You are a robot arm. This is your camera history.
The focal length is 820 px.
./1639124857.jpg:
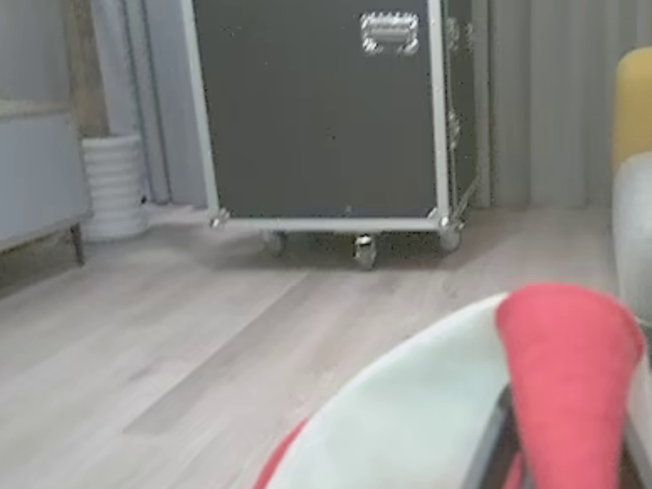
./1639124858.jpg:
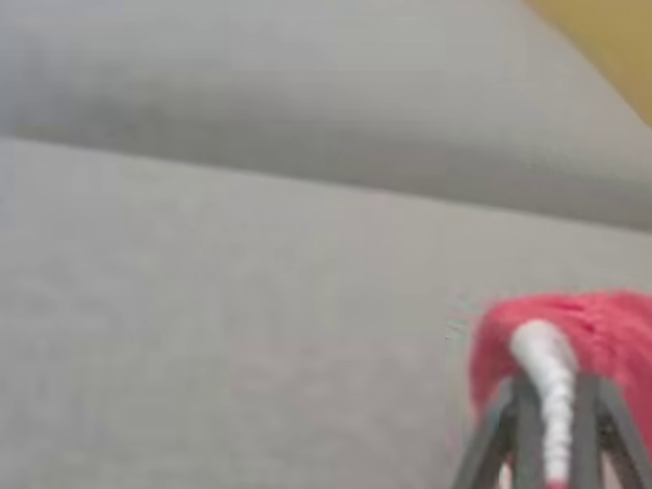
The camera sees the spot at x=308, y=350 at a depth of twenty-six centimetres.
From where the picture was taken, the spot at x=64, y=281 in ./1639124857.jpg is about two hundred sixty-six centimetres away.
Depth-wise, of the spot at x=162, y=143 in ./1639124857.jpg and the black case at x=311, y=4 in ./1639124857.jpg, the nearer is the black case at x=311, y=4 in ./1639124857.jpg.
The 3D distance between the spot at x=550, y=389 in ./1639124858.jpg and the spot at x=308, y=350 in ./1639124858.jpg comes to seventeen centimetres.
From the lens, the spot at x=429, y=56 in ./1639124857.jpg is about two hundred thirty-six centimetres away.
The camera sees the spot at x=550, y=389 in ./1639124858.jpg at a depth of nine centimetres.
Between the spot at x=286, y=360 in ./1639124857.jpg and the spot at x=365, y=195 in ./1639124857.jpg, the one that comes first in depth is the spot at x=286, y=360 in ./1639124857.jpg.
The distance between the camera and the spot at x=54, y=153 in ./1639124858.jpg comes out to thirty-three centimetres.
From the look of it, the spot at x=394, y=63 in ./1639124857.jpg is two hundred thirty-nine centimetres from the camera.
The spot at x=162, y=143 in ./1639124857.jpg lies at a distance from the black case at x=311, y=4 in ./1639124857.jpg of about one hundred fifty-one centimetres.
